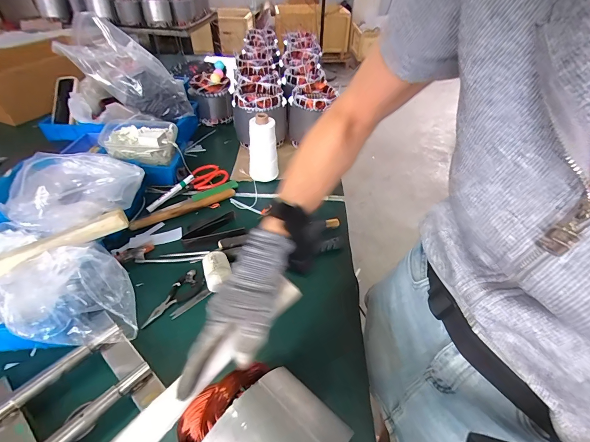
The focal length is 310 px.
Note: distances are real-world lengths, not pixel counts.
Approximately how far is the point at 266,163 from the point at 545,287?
0.659m

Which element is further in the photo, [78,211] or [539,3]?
[78,211]

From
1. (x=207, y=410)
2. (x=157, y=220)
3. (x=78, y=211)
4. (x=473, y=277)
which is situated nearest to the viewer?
(x=473, y=277)

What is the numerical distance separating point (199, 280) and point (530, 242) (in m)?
0.518

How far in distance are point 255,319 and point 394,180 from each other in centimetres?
197.8

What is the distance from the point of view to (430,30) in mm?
253

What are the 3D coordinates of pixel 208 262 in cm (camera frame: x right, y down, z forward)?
(-15.7, 7.5, 55.8)

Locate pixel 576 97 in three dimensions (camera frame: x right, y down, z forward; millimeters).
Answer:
(142, -62, 155)

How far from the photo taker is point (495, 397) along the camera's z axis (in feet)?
1.044

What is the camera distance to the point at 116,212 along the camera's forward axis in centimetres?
54.0

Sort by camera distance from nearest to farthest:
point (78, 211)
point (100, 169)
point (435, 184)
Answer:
point (78, 211) < point (100, 169) < point (435, 184)

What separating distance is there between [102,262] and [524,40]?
58.0 centimetres

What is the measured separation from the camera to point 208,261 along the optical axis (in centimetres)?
56.0

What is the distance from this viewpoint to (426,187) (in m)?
2.084

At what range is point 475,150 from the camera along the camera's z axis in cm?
21.5

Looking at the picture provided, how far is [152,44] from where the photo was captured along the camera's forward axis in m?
2.136

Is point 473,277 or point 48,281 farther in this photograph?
point 48,281

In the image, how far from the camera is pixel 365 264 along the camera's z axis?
1.503m

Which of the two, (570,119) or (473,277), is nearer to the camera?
(570,119)

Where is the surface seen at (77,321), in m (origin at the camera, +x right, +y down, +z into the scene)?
(-0.288, 0.134, 0.407)

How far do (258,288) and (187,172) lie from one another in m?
0.556

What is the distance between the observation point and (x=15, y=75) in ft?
2.907

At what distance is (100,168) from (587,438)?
77.3cm
